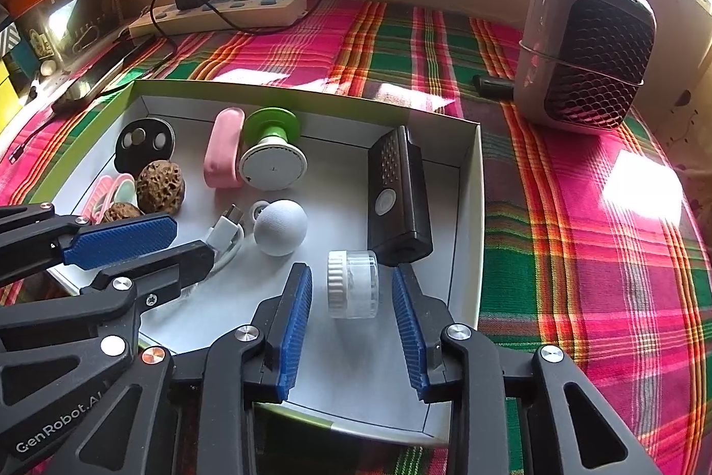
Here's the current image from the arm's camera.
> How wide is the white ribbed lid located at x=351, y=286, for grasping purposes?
roughly 0.019 metres
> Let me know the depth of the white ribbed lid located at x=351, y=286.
roughly 0.109 metres
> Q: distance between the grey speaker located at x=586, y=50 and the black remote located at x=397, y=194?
roughly 0.166 metres
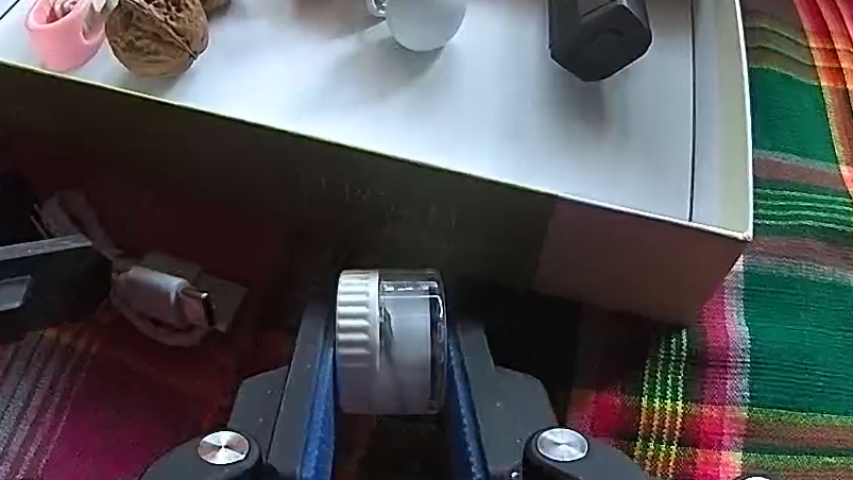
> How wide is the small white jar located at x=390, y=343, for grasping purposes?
roughly 0.018 metres
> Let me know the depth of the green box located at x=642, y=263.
roughly 0.117 metres
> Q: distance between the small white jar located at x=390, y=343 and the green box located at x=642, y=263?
roughly 0.051 metres
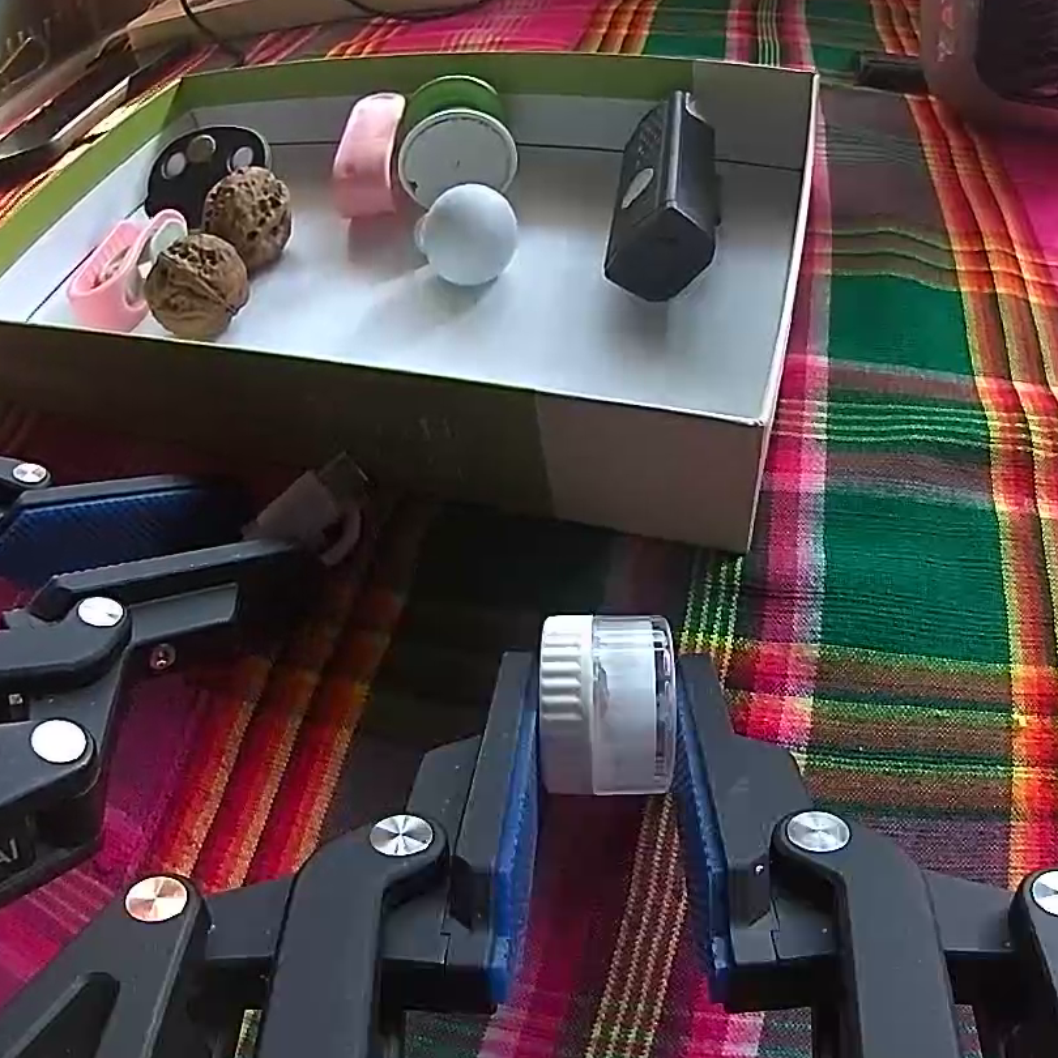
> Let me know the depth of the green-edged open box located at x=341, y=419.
roughly 0.150 metres
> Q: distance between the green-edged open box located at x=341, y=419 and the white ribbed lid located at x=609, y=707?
roughly 0.080 metres
